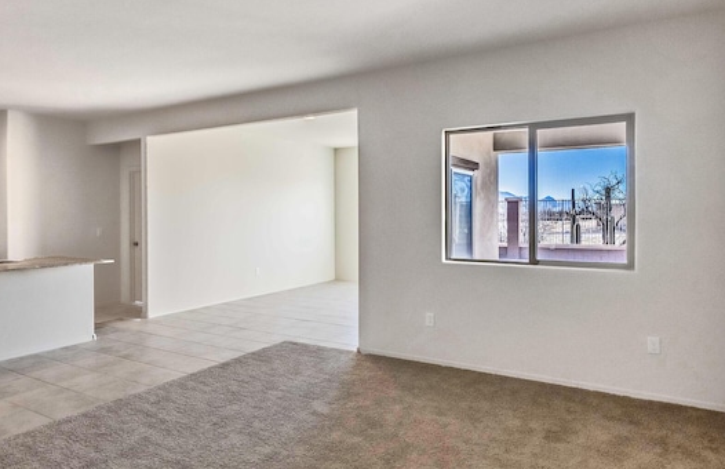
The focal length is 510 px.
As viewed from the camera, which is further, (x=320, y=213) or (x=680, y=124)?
(x=320, y=213)

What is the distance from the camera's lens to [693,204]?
3.61 metres

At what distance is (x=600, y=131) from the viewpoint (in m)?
4.12

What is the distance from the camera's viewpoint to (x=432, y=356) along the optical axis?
15.2 ft

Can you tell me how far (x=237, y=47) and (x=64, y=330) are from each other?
11.5ft

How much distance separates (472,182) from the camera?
5.06 meters

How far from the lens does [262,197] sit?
871cm

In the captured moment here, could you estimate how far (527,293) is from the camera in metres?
4.21

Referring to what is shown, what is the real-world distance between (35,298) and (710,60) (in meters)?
6.10

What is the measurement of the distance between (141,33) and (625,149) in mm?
3734

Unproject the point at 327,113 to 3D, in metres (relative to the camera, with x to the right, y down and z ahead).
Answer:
(-0.36, -1.21, 5.11)

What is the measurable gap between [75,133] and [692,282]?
7502 mm

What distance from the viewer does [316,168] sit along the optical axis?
10.2m

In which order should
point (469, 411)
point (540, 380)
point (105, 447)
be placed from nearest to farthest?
point (105, 447)
point (469, 411)
point (540, 380)

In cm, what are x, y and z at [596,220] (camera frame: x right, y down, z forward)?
(185, -12, 415)

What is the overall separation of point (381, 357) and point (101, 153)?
5448mm

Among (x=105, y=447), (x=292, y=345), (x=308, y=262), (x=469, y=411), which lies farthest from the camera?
(x=308, y=262)

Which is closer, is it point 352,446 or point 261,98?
point 352,446

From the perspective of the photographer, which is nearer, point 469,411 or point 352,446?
point 352,446

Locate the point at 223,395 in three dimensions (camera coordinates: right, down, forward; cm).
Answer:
(-104, 121, 380)

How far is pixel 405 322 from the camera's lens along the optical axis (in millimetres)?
4754

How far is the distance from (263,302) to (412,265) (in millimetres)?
3828

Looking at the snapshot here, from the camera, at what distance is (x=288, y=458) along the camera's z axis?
9.19ft
